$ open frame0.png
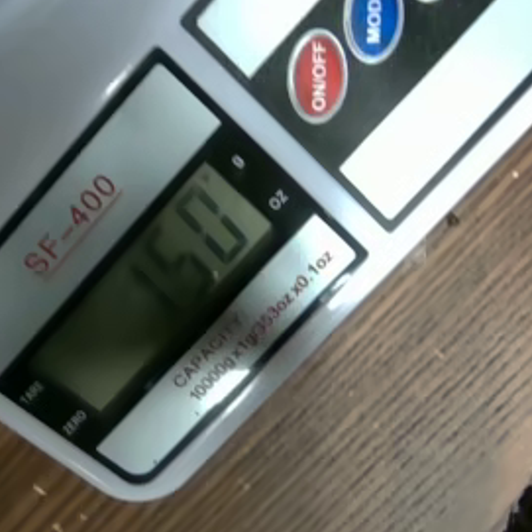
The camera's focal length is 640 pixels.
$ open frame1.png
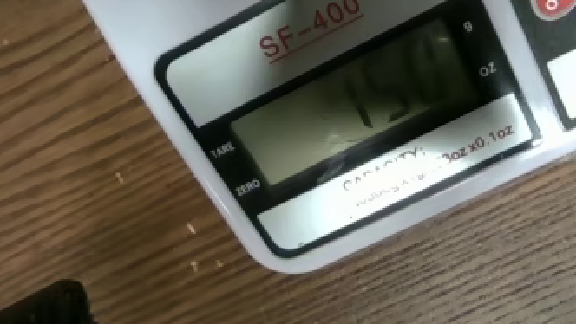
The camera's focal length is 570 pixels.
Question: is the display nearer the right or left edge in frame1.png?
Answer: right

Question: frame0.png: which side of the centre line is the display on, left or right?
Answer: left

